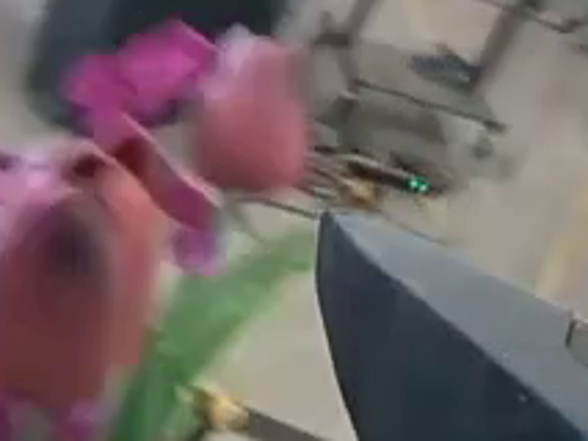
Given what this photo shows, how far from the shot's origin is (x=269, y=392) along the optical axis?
188.4 centimetres

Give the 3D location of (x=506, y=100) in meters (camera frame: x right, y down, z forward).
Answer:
(0.795, -0.476, 3.690)

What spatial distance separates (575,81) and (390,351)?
4331 mm

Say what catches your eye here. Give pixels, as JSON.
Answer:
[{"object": "dark pink bud", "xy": [51, 277]}]

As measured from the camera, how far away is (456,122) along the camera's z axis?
3.29 meters

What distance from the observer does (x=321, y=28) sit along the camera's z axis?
324.7cm

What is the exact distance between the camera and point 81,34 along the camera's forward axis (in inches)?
83.84

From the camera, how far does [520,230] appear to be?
288.8cm

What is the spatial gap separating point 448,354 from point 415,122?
312.6 cm

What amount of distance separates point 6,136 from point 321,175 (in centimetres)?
92.2

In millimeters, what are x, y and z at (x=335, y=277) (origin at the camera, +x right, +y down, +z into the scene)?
(4, 6, 105)

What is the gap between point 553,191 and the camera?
320.4 centimetres

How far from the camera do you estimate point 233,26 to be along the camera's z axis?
2.42 meters

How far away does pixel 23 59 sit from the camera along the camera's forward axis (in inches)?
96.57
